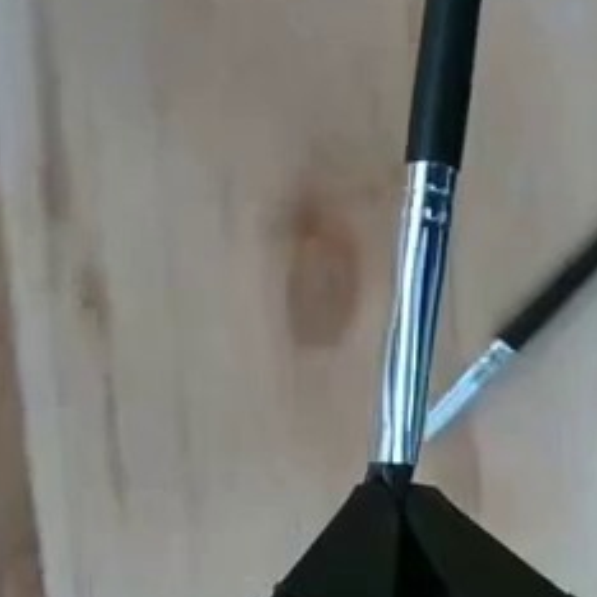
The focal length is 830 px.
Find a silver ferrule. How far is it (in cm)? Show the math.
Pixel: (432, 177)
Edge pixels: (395, 462), (433, 163)
Span in pixels = √((433 − 395)² + (462 − 163)²) = 301 px
True span ≈ 4.1 cm
Depth = focal length × true span / span in pixels = 830 × 4.1 / 301 = 11.3 cm
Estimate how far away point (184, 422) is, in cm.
17.7
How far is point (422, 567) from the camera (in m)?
0.085
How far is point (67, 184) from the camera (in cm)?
16.8
